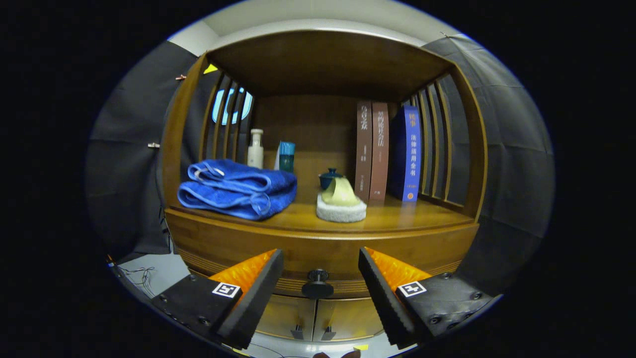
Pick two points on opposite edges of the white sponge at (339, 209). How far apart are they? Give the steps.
Physical size ≈ 6.9 cm
Edge pixels: (316, 206), (365, 213)
Size in the image = √((365 - 316)² + (213 - 206)²) = 49 px
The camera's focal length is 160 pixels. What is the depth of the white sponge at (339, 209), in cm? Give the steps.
Distance from the camera = focal length · physical size / size in the image = 160 · 6.9 / 49 = 22.5 cm
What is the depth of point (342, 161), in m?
0.510
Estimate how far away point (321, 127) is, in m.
0.496
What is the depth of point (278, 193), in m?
0.270
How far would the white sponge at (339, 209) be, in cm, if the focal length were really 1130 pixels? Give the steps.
Distance from the camera = focal length · physical size / size in the image = 1130 · 6.9 / 49 = 159.1 cm
